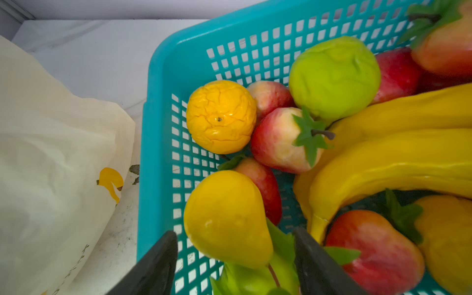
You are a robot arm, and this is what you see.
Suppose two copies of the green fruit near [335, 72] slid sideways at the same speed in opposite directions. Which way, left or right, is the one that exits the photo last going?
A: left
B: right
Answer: A
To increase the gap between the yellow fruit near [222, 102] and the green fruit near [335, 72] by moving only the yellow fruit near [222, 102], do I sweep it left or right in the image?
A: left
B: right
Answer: A
